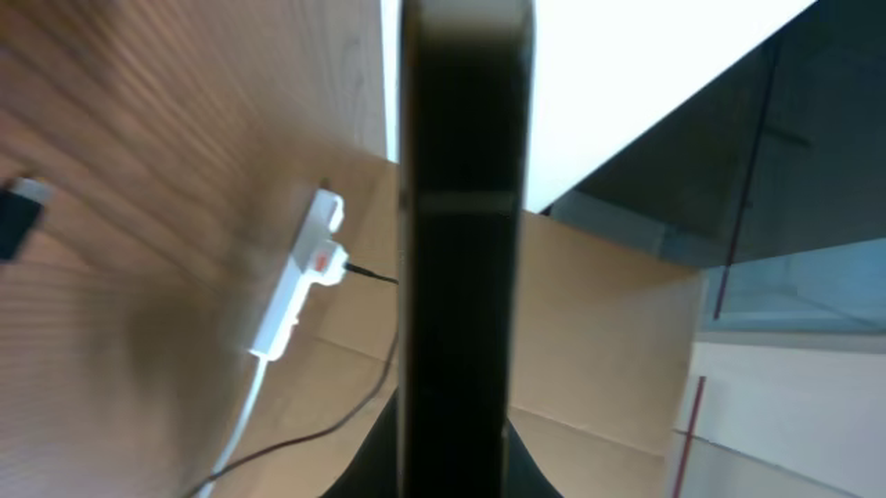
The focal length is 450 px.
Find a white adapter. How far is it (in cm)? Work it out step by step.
Location: (319, 257)
Endpoints: (274, 359), (343, 204)
Apparent span = sqrt((343 - 274)**2 + (359 - 204)**2) = 170 px
Physical span ~ 20.7 cm
Distance = focal length * physical span / apparent span = 450 * 20.7 / 170 = 54.8 cm
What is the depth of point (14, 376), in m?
0.19
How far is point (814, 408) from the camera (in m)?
2.17
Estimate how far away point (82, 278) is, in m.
0.20
